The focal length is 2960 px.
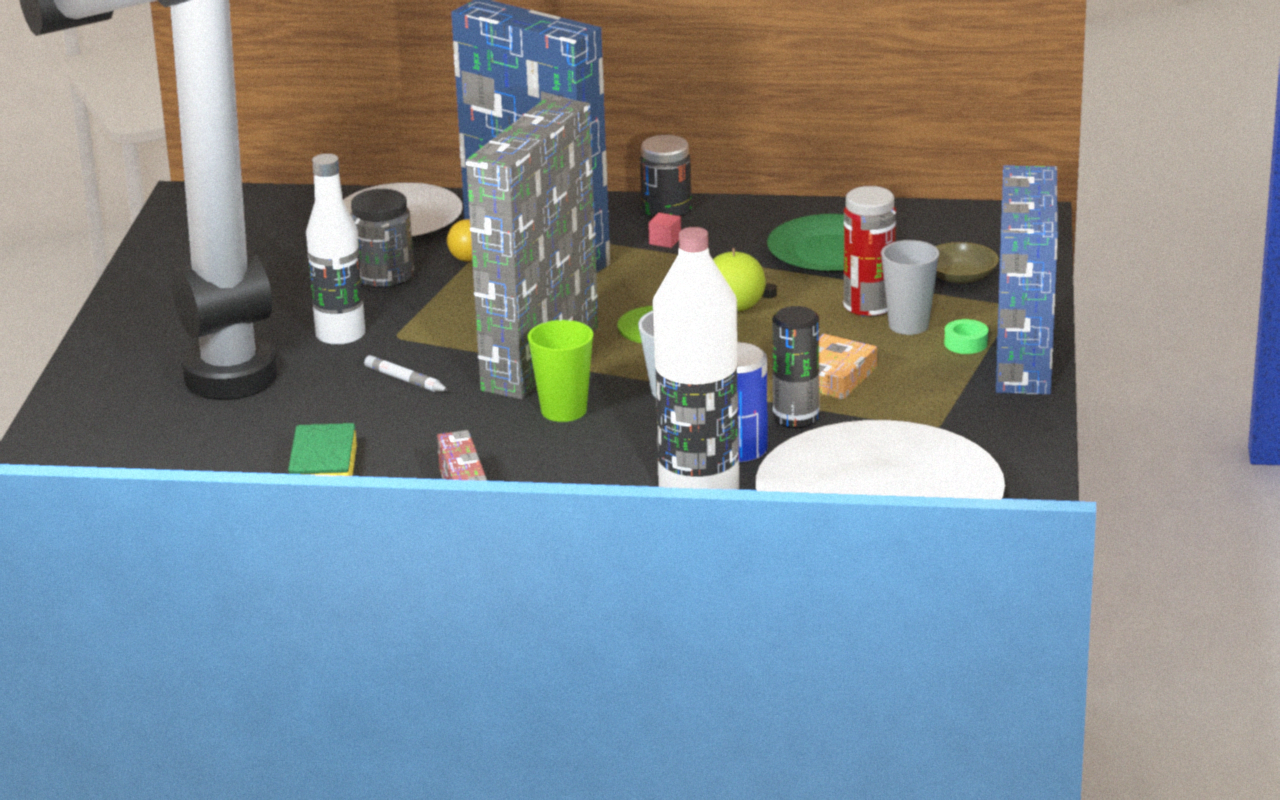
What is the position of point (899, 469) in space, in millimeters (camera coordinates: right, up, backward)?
(287, -77, -3278)

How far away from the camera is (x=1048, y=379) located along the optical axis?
341.5 centimetres

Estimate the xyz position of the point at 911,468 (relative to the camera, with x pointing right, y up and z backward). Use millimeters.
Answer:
(300, -76, -3279)

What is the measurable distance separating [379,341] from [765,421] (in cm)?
54.7

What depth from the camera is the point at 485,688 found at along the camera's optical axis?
319.5 cm

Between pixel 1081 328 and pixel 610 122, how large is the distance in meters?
1.653

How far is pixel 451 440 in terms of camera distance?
10.752ft

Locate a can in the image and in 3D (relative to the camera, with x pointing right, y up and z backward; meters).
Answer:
[795, 366], at (0.175, 0.038, -3.329)

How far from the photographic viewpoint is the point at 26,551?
10.424 ft

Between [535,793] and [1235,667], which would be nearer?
[535,793]

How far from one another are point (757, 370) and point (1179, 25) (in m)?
3.653

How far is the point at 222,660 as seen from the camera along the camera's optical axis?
3.218 m

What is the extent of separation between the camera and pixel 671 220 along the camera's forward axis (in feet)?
12.434

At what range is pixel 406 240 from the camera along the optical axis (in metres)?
3.695

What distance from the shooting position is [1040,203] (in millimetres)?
3392

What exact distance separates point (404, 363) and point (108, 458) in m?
0.384

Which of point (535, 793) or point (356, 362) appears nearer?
point (535, 793)

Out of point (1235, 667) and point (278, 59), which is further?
point (1235, 667)
